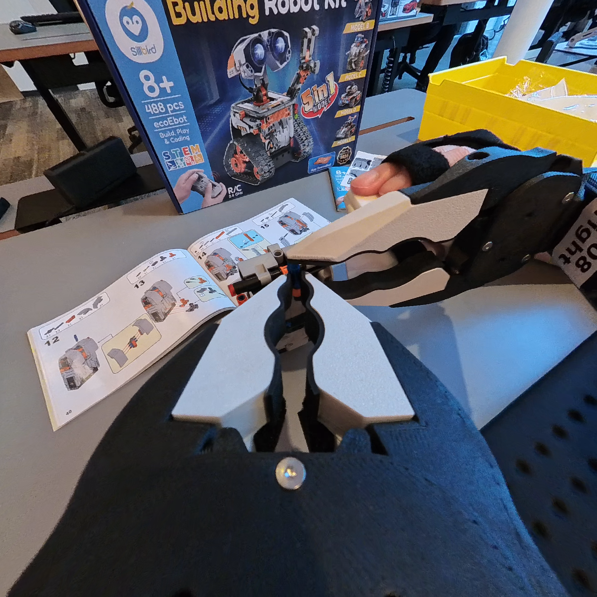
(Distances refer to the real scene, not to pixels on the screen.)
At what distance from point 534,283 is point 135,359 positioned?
0.44m

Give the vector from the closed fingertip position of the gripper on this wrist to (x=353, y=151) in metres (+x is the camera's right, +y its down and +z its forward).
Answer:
(0.098, -0.248, 0.294)

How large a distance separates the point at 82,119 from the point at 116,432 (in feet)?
12.43

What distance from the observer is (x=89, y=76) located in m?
1.16

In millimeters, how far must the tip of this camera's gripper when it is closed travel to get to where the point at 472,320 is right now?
219

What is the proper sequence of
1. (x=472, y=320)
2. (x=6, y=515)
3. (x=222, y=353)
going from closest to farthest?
1. (x=222, y=353)
2. (x=6, y=515)
3. (x=472, y=320)

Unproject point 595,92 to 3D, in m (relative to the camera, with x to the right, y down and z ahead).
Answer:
(0.490, -0.339, 0.413)

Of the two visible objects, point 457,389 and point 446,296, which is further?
point 457,389

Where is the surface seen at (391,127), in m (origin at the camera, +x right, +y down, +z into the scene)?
(0.205, -0.376, 0.552)

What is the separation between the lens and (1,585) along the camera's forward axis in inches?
6.20

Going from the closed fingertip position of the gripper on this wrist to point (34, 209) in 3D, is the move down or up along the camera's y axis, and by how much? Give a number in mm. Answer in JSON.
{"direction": "up", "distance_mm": 128}

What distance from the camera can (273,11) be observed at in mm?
265

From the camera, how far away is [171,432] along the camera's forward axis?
61mm

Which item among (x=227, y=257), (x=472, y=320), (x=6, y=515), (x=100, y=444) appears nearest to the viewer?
(x=100, y=444)

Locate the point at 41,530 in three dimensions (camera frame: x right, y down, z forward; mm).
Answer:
(-177, 160, 173)

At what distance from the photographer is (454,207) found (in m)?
0.12

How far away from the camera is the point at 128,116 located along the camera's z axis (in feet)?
8.45

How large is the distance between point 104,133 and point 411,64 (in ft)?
10.61

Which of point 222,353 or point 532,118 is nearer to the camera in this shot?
point 222,353

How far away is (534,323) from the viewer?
26.1 centimetres

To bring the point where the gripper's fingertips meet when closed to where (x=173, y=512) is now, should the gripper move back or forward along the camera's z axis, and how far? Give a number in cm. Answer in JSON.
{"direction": "back", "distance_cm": 10.8}

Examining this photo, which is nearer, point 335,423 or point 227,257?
point 335,423

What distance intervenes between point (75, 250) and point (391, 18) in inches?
89.46

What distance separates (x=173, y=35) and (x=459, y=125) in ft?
1.47

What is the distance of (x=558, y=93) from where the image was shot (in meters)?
0.43

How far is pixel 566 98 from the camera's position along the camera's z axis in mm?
389

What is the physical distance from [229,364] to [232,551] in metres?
0.04
